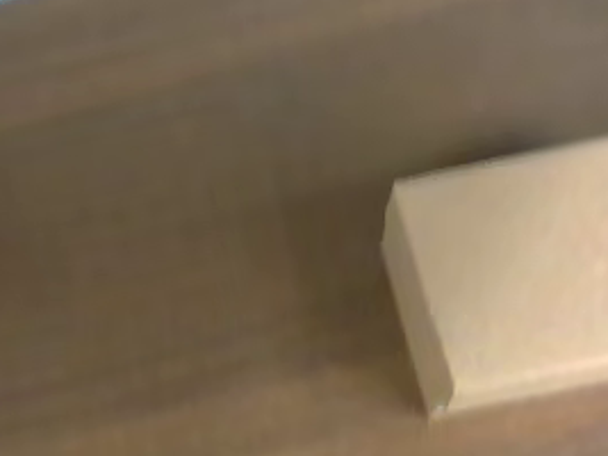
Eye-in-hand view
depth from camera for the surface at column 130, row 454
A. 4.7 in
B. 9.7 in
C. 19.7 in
C.

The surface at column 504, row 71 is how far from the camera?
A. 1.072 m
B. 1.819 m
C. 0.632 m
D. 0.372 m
C.

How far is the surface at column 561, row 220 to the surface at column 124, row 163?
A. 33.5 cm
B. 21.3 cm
A.

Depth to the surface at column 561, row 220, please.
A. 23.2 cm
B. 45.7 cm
B.

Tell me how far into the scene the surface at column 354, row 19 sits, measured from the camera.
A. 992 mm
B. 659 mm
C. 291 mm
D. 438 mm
B.

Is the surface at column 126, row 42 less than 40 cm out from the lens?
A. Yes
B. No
B.

